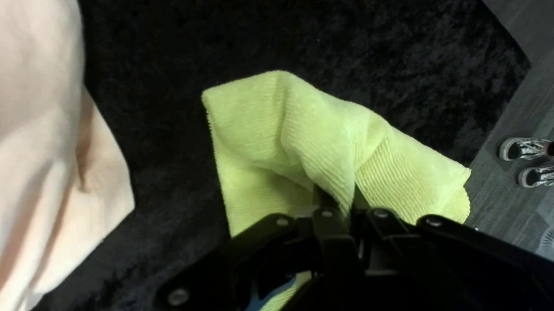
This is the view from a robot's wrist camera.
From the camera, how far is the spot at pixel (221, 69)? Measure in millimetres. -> roughly 178 mm
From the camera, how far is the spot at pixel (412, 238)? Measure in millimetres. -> roughly 104 mm
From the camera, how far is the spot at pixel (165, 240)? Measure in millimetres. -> roughly 183 mm
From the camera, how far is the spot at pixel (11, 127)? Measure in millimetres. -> roughly 123 mm
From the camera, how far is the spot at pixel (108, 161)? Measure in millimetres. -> roughly 160 mm
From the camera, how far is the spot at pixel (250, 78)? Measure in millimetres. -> roughly 162 mm
